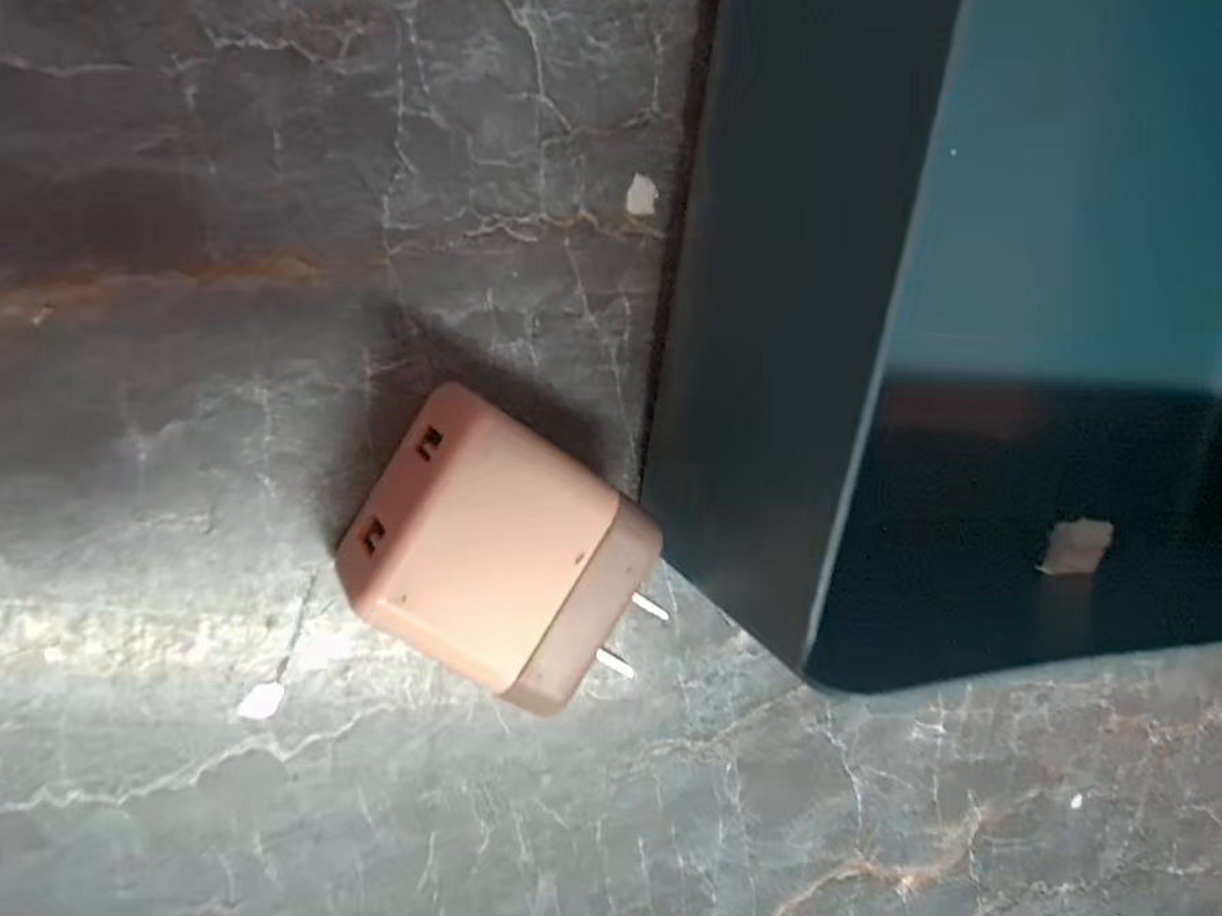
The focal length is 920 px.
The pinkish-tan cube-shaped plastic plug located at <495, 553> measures 4.9 centimeters across.
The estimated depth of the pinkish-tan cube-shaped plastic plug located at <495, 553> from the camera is 15.5 centimeters.
